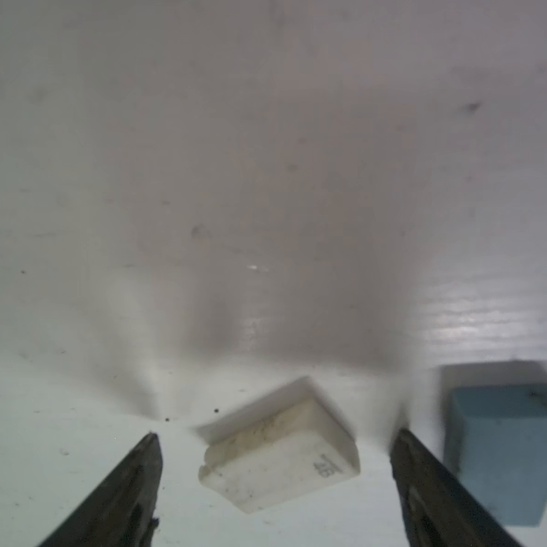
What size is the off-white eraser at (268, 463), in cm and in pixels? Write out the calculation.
Real size ≈ 4.9 cm
Edge pixels: (209, 488), (346, 431)
Size in pixels = sqrt((346 - 209)^2 + (488 - 431)^2) = 148 px
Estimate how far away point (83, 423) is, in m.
0.108
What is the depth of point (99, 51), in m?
0.056
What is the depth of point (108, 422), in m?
0.107
